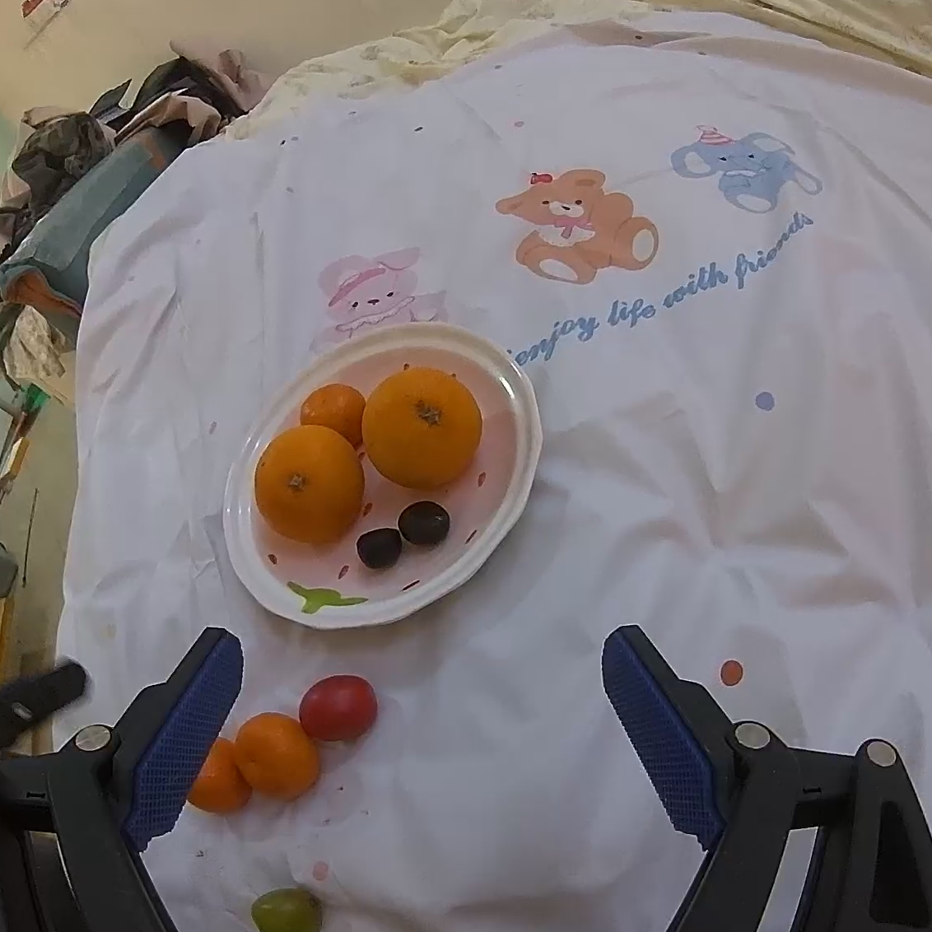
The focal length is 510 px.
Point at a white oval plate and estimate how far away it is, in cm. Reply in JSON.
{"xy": [311, 585], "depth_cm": 27.4}
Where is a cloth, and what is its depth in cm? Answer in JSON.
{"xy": [814, 373], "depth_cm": 19.7}
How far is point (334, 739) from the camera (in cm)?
22.3
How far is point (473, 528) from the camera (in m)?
0.26
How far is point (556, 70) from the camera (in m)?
0.46
